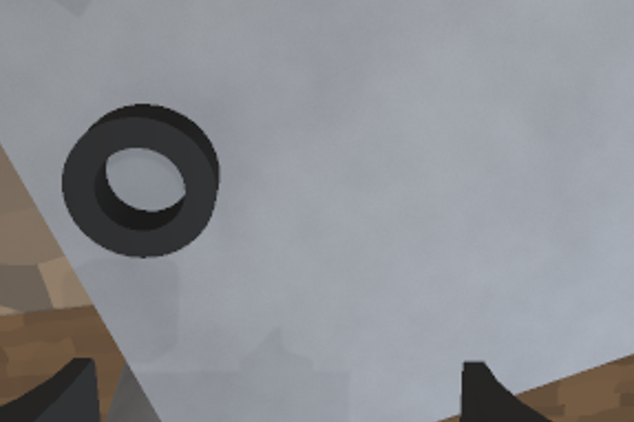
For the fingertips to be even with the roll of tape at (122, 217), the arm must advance 149 mm.
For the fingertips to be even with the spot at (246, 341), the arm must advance 174 mm.
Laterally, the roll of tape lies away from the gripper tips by 73 mm to the left.
